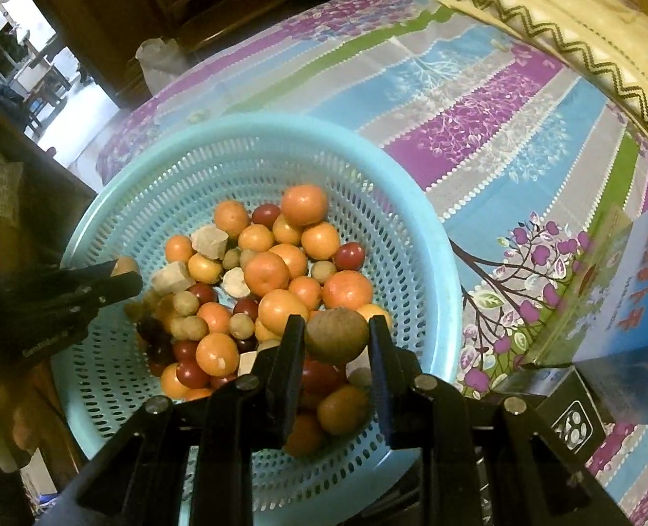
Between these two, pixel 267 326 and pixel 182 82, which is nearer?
pixel 267 326

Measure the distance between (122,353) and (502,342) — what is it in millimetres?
377

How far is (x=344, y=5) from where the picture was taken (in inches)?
20.15

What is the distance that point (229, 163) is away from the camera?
0.279 meters

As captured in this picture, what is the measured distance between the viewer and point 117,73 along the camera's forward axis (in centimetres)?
89.8

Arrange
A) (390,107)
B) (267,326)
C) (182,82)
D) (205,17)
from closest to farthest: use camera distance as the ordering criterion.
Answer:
1. (267,326)
2. (390,107)
3. (182,82)
4. (205,17)

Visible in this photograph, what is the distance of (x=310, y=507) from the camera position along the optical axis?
13.3 centimetres

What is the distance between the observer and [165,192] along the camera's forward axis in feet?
0.923

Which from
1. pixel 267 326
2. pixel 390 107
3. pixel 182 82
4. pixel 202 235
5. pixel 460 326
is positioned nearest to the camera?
pixel 460 326

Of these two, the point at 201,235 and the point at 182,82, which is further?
the point at 182,82

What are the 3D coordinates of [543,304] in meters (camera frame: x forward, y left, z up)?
(0.236, -0.217, -0.043)

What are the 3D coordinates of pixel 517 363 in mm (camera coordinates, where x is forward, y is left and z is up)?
(222, -177, -95)

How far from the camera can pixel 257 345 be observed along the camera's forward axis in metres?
0.252

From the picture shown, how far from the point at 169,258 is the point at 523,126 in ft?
1.586

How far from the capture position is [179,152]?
0.853 feet

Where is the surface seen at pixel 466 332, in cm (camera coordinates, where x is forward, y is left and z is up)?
(24.2, -12.8, -6.4)

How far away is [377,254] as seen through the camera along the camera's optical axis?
0.844ft

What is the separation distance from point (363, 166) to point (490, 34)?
1.704 ft

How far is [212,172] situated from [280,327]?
17.5cm

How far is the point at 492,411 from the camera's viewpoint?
0.224 feet

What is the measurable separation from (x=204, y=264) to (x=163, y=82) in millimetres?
1213

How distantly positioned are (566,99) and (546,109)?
0.256 ft

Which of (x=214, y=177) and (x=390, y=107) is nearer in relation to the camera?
(x=214, y=177)
